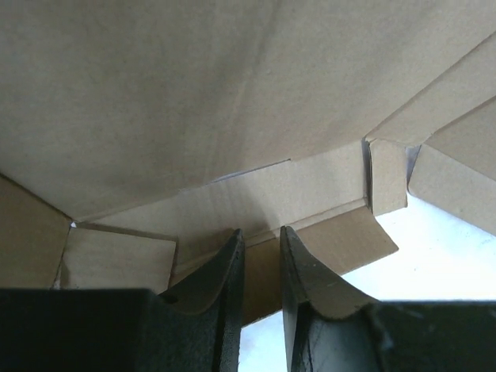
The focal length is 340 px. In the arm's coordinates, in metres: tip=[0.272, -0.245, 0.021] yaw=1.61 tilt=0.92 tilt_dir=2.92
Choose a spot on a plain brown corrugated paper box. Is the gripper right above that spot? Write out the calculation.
Plain brown corrugated paper box: at (182, 122)
Spot straight below the gripper: (258, 232)
Offset right in the picture ≈ -0.040 m
Offset up in the picture ≈ 0.037 m
Picture right, in the arm's axes = (cos(yaw), sin(yaw)) = (cos(1.61), sin(1.61)) = (-0.039, 0.999)
Picture up, in the arm's axes = (-sin(yaw), cos(yaw)) = (-0.999, -0.039)
Move = offset right × picture right + offset up × picture up = -0.040 × (-0.039, 0.999) + 0.037 × (-0.999, -0.039) = (-0.035, -0.041) m
New position = tip + move = (0.272, -0.245) + (-0.035, -0.041) = (0.237, -0.286) m
Distance to move = √((-0.035)² + (-0.041)²) = 0.054 m
Lined up (within 0.02 m)? 0.054 ≥ 0.02, so no
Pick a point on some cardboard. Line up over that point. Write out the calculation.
Cardboard: at (110, 259)
Spot straight below the gripper: (258, 232)
Offset right in the picture ≈ -0.062 m
Offset up in the picture ≈ -0.009 m
Picture right, in the arm's axes = (cos(yaw), sin(yaw)) = (cos(1.61), sin(1.61)) = (-0.039, 0.999)
Picture up, in the arm's axes = (-sin(yaw), cos(yaw)) = (-0.999, -0.039)
Move = offset right × picture right + offset up × picture up = -0.062 × (-0.039, 0.999) + (-0.009) × (-0.999, -0.039) = (0.011, -0.062) m
New position = tip + move = (0.272, -0.245) + (0.011, -0.062) = (0.283, -0.307) m
Distance to move = √(0.011² + (-0.062)²) = 0.063 m
Already lined up (within 0.02 m)? 0.063 ≥ 0.02, so no
